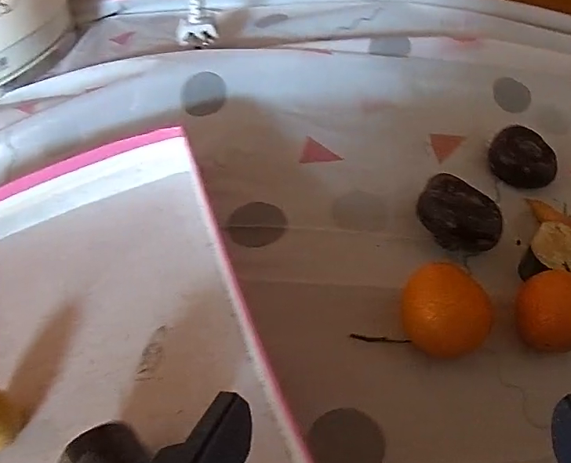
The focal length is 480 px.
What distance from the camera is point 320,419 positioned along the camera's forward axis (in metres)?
0.181

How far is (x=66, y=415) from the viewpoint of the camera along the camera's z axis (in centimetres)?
18.4

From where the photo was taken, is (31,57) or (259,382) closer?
(259,382)

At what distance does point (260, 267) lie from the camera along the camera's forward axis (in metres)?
0.232

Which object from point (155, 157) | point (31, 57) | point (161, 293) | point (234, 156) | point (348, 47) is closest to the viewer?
point (161, 293)

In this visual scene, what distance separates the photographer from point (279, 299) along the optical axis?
0.720 ft

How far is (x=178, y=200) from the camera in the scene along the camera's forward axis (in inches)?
10.20

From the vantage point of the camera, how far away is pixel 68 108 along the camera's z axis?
1.005 feet

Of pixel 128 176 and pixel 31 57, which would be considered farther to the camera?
pixel 31 57

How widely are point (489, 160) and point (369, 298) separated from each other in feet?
0.437

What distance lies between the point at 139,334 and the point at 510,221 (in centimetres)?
20.5

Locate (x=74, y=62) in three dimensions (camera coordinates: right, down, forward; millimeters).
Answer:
(-198, -151, 389)

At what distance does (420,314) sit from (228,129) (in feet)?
0.579

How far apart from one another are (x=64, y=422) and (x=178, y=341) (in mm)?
65

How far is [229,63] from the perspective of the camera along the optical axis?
315 millimetres

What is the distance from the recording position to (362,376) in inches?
7.61

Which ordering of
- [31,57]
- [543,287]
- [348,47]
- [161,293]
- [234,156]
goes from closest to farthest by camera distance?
[543,287]
[161,293]
[234,156]
[348,47]
[31,57]

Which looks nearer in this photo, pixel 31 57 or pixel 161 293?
pixel 161 293

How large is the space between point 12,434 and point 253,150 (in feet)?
0.666

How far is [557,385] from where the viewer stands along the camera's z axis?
183mm

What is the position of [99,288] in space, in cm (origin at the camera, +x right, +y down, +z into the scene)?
(-9.4, 2.6, 22.6)

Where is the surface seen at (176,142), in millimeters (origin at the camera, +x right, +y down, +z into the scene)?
(-61, -49, 261)

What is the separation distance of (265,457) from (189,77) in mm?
243
